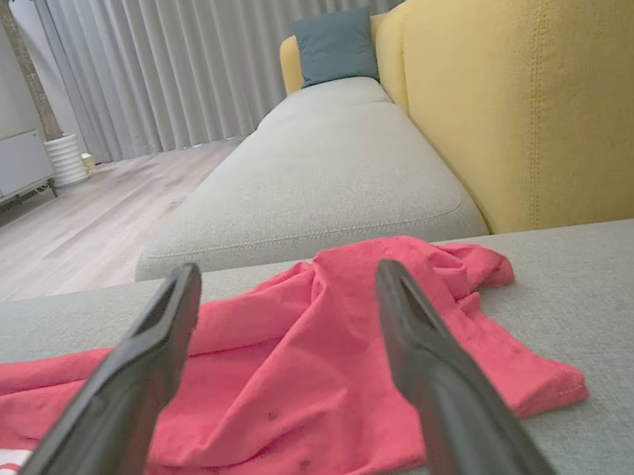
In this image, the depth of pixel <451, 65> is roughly 0.80 m.
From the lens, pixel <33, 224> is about 2.38 m away.
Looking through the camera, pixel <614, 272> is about 0.34 m away.
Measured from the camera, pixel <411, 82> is 1.32 m away.
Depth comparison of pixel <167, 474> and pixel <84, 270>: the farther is pixel <84, 270>.
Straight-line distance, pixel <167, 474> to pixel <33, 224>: 2.67 m.
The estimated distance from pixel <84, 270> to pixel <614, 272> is 1.67 m.
